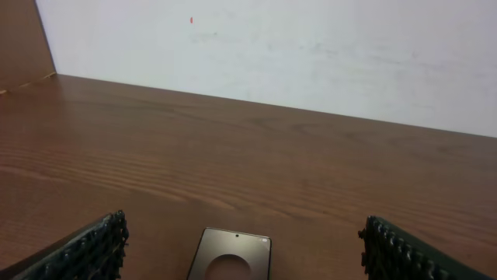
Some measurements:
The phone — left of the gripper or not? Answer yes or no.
Yes

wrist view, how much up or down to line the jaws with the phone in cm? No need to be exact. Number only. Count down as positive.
15

